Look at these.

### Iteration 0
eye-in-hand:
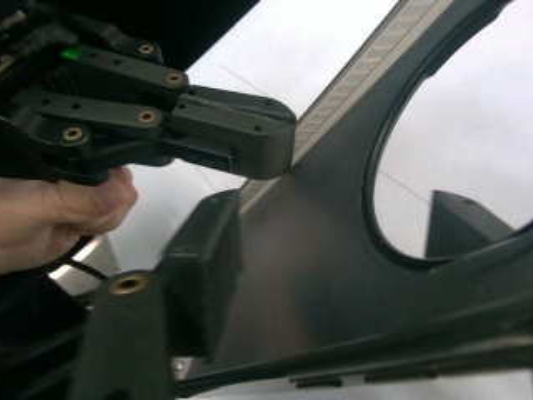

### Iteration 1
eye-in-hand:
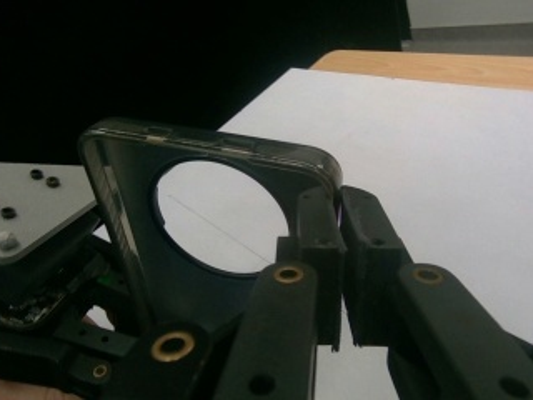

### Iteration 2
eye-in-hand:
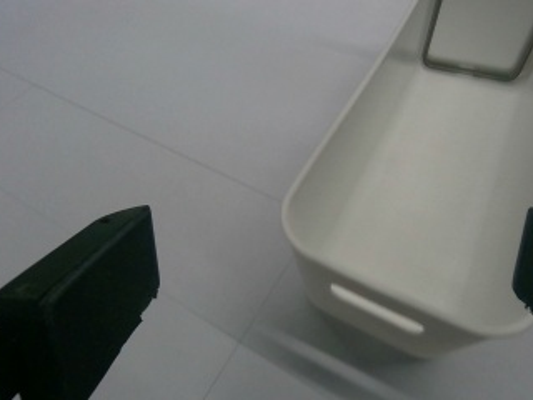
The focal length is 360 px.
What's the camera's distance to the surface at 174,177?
About 0.283 m

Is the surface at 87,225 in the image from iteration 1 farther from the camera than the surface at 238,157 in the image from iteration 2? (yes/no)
No

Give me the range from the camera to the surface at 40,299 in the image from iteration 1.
About 0.165 m

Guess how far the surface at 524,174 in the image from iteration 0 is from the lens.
About 0.187 m

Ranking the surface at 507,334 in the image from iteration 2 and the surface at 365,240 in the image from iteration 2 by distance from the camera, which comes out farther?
The surface at 365,240 in the image from iteration 2

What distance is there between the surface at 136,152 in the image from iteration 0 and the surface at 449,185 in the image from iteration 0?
About 0.173 m

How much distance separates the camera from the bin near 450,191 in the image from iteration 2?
About 0.244 m

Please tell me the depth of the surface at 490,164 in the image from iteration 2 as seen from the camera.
About 0.252 m

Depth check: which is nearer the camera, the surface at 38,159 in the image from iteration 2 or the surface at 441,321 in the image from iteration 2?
The surface at 441,321 in the image from iteration 2

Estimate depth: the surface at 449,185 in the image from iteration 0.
About 0.207 m

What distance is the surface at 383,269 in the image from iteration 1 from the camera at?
About 0.074 m

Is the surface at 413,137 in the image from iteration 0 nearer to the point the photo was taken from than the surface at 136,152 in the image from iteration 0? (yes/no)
No

